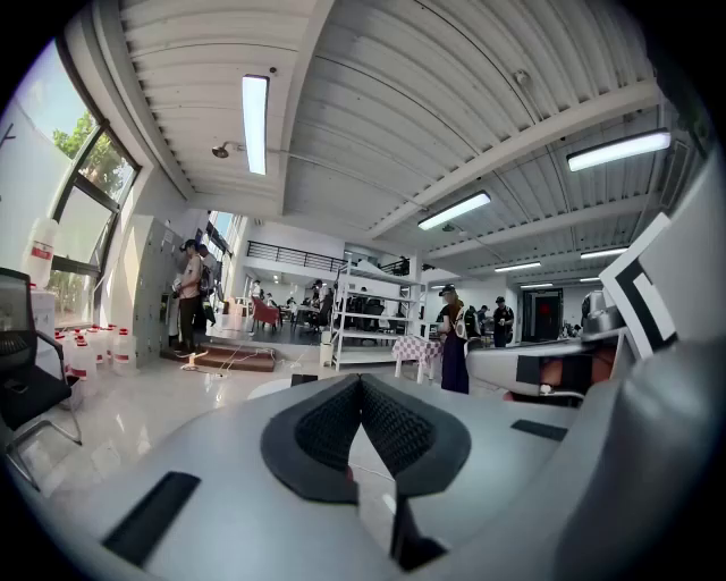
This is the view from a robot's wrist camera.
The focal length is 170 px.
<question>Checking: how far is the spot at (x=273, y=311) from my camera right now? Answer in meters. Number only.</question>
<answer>3.936</answer>
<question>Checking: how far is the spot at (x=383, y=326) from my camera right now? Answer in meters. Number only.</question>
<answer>4.409</answer>
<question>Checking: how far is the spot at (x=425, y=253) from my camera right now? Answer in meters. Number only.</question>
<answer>4.465</answer>
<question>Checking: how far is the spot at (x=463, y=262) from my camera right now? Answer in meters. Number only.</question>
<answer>4.590</answer>
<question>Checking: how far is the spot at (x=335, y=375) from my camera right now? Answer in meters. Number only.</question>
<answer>2.607</answer>
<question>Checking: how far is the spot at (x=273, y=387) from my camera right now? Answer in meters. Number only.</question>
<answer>0.719</answer>
